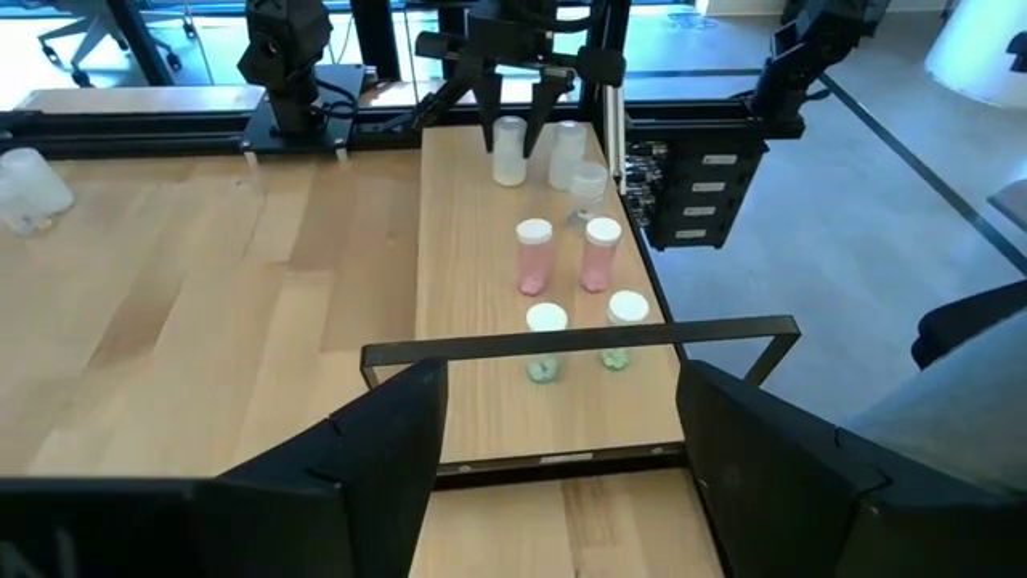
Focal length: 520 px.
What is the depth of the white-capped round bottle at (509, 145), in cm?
51.2
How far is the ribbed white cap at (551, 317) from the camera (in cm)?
33.8
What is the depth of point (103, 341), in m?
0.448
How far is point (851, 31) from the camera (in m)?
0.607
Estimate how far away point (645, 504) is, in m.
0.366
